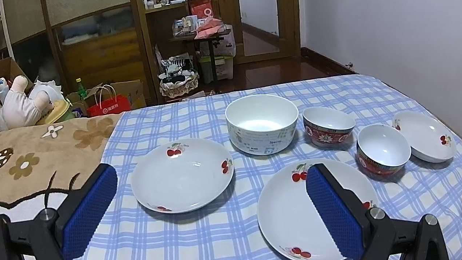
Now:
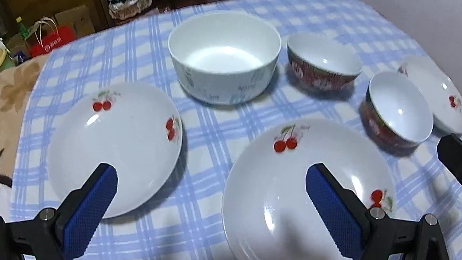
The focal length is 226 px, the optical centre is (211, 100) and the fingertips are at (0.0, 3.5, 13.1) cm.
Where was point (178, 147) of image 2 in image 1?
[230, 177]
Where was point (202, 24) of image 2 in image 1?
[246, 102]
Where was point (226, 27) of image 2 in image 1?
[263, 104]
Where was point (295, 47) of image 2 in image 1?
[307, 115]
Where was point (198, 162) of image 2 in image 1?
[242, 187]
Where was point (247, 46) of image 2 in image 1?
[276, 116]
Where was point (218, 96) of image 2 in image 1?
[257, 148]
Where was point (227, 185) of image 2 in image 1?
[260, 198]
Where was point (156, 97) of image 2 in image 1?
[215, 148]
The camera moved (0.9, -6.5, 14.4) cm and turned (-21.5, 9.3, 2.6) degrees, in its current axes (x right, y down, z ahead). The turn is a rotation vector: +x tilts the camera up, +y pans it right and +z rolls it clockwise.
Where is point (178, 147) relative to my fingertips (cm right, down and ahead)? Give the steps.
Match in image 1: (230, 177)
Lens distortion: small
With the camera's turn undone = (230, 177) rotated by (21.5, -9.3, -2.6) degrees = (194, 89)
Shift in y = 89 - 147 = -58 px
Pixels from centre = 89 - 100 = -11 px
Depth = (focal length * move down - pixels from centre * move ahead) / shift = (226 * (-6.5) - (-11) * 14.4) / (-58) = (-1469 - (-158.4)) / (-58) = -1310.6 / (-58) = 22.6 cm
Right of the camera = (x - centre x) * depth / focal length = (178 - 211) * 22.6 / 226 = -3.3 cm
Down from the camera = (y - centre y) * depth / focal length = (147 - 100) * 22.6 / 226 = 4.7 cm
From the fingertips = (right, down, depth) - fingertips = (-3.3, 4.7, 22.6) - (0.0, 3.5, 13.1) = (-3.3, 1.2, 9.5) cm
Between the fingers? no
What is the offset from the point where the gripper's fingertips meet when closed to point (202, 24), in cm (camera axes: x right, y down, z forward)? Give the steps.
Match in image 1: (246, 102)
Lens distortion: too large to triangulate
Depth ~ 33.3 cm
Right of the camera ~ -1.5 cm
Down from the camera ~ -11.7 cm
From the fingertips = (right, down, depth) - fingertips = (-1.5, -11.7, 33.3) - (0.0, 3.5, 13.1) = (-1.5, -15.2, 20.2) cm
Between the fingers? no
